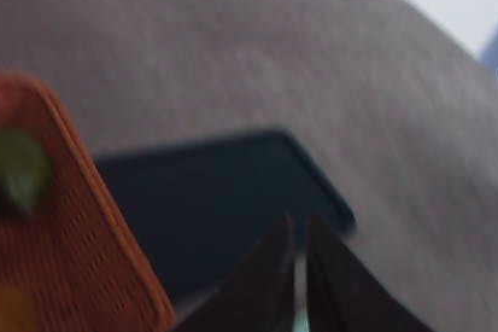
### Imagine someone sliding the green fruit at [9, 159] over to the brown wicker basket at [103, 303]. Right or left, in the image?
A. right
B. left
A.

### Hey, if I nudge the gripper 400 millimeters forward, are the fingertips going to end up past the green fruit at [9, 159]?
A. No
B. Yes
B.

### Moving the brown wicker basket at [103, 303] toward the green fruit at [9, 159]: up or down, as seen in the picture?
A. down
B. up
B.

